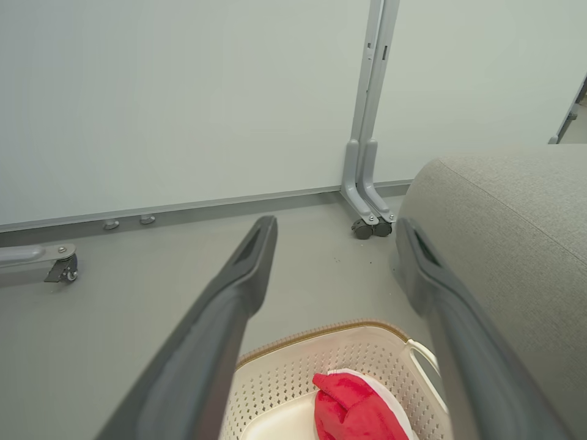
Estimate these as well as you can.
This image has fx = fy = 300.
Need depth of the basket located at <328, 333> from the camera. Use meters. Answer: 0.457 meters
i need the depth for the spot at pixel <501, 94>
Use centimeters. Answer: 93.0 centimeters
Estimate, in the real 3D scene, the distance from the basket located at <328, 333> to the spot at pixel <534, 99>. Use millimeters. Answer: 1173 millimeters
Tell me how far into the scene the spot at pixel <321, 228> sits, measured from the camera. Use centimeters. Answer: 89.8 centimeters
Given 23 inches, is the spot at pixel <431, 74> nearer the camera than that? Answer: no
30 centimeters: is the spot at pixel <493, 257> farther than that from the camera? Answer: yes
